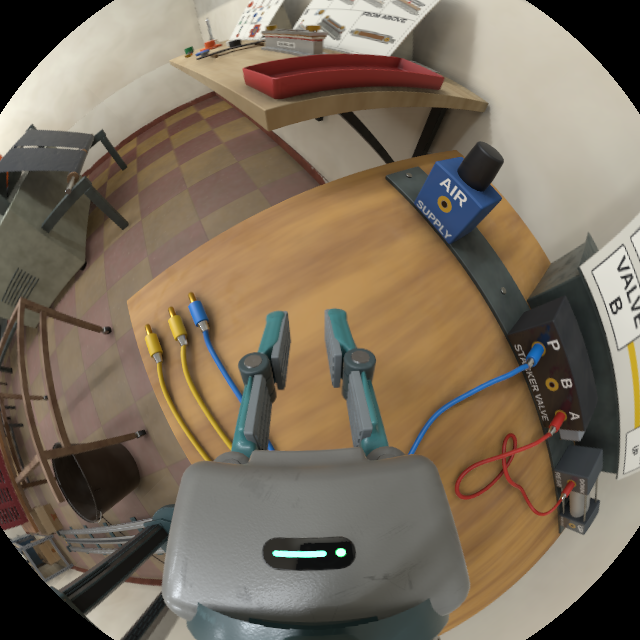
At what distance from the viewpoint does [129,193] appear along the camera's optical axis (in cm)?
118.9

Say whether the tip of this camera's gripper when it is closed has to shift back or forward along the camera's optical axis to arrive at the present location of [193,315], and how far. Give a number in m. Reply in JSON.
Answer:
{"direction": "forward", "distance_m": 0.079}

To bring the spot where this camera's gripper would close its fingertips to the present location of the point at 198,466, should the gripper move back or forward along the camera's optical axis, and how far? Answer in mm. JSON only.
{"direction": "back", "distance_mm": 90}

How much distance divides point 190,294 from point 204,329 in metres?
0.046

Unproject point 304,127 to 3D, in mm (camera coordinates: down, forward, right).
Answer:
(-1016, 909, -82)

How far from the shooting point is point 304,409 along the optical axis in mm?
211

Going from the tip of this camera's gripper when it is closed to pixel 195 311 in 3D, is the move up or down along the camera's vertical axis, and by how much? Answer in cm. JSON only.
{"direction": "up", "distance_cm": 2.1}

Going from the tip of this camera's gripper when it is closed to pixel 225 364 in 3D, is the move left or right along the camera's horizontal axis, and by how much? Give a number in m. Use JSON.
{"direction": "left", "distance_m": 0.089}

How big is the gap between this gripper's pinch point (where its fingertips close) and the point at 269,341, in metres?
0.029

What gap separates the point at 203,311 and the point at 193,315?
0.012m

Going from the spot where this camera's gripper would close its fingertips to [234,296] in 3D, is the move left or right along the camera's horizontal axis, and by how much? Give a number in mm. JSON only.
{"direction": "left", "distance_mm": 85}

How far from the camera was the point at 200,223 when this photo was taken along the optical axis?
1.098 meters

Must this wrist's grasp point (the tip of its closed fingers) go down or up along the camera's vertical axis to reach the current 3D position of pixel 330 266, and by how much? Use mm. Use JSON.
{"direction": "up", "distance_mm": 70}

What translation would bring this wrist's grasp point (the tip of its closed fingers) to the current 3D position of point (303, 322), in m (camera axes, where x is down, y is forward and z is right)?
(-0.009, 0.095, -0.009)

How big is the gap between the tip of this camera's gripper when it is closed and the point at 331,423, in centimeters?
11.6

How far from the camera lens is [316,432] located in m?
0.206

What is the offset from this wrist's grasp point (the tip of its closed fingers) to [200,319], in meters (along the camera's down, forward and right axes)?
(-0.012, 0.077, -0.115)

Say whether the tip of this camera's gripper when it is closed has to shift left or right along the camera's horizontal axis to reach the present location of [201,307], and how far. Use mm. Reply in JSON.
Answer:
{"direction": "left", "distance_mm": 118}

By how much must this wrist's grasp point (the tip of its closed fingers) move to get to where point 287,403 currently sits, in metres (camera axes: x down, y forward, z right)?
(0.070, 0.076, -0.024)
